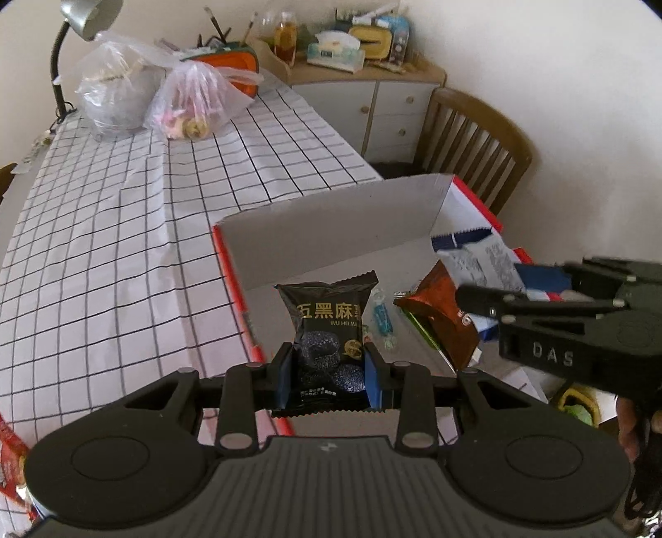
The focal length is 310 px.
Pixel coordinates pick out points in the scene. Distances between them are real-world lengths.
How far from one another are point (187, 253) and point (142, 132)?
1.352ft

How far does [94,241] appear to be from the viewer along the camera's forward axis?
1.167 feet

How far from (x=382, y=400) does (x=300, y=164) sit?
1.512ft

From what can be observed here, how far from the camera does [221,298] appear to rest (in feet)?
1.078

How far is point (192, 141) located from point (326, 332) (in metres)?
0.547

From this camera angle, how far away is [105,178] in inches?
17.38

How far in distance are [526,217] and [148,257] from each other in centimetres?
100.8

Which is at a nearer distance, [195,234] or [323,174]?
[195,234]

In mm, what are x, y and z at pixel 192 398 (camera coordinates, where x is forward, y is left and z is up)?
(79, 39, -36)

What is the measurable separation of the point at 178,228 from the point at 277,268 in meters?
0.165

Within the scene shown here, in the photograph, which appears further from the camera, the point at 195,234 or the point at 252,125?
the point at 252,125

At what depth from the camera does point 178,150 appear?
498 mm

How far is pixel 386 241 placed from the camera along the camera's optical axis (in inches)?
15.05

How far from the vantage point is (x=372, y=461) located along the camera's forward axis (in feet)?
0.177

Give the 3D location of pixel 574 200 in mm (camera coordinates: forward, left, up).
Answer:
(652, -699, 212)

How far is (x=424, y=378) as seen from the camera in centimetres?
8.9

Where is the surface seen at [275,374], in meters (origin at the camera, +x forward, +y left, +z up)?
(0.100, 0.017, -0.033)

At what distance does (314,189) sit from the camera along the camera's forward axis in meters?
0.455

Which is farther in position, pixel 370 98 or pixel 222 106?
pixel 370 98

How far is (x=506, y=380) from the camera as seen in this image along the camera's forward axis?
29.5 centimetres

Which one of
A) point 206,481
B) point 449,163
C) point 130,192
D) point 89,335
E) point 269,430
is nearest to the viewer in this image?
point 206,481

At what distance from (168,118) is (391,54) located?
32.66 inches

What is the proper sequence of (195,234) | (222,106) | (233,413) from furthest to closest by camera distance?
1. (222,106)
2. (195,234)
3. (233,413)
